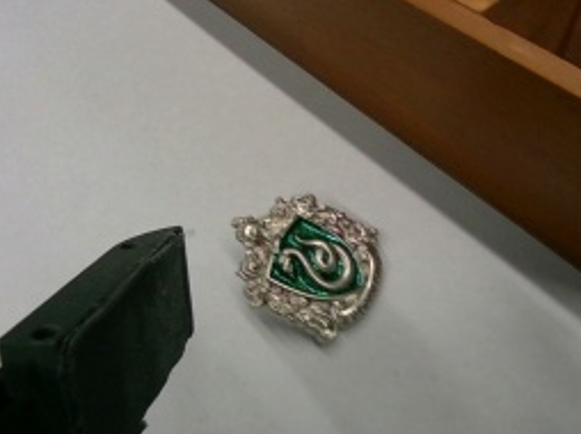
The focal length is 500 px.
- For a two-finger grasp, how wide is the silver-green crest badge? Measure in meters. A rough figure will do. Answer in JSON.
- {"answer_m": 0.04}
